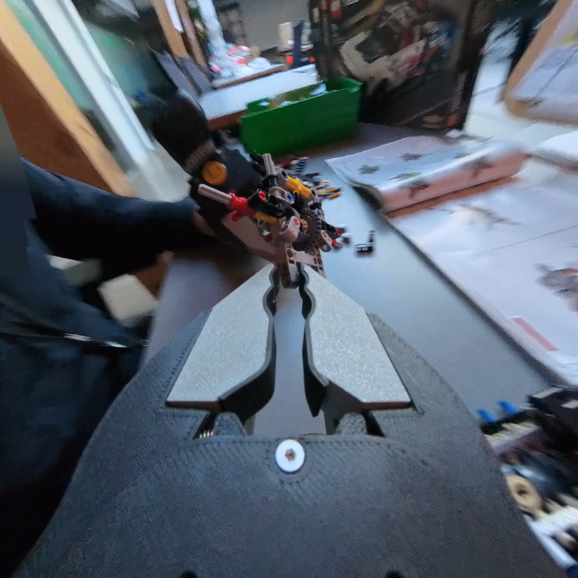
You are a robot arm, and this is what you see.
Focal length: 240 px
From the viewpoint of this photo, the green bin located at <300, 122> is 0.572 metres away.
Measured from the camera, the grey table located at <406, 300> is 0.239 metres away.
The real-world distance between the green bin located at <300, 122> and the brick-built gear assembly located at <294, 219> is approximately 0.559 metres.
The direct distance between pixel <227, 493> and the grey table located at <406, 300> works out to 0.234 metres.
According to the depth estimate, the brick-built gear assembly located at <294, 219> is 0.139 metres from the camera.
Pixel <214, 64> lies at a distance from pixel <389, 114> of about 4.494 metres.
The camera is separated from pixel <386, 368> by 0.073 metres.
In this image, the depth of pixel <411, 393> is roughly 0.067 metres.
